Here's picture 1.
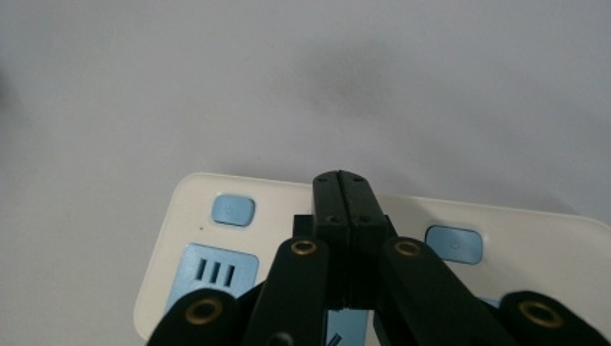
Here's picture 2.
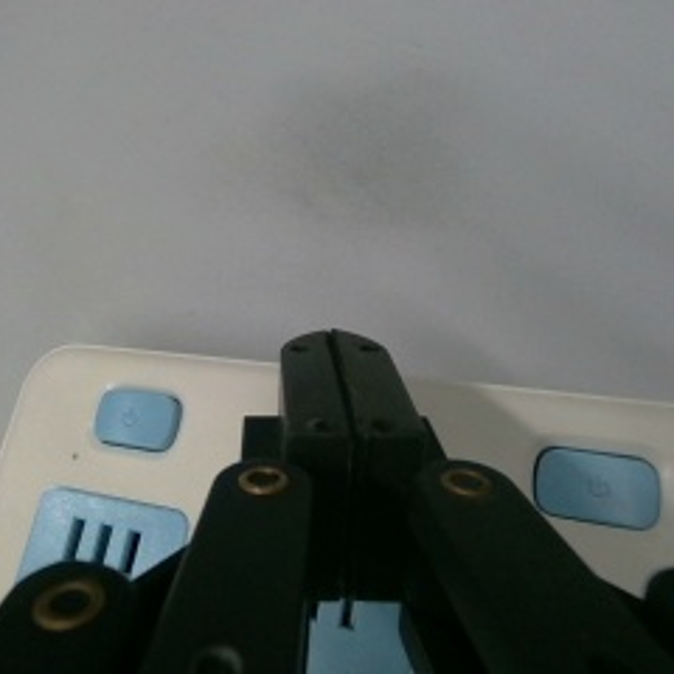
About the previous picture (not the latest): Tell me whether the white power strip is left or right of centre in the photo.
right
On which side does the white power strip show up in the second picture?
left
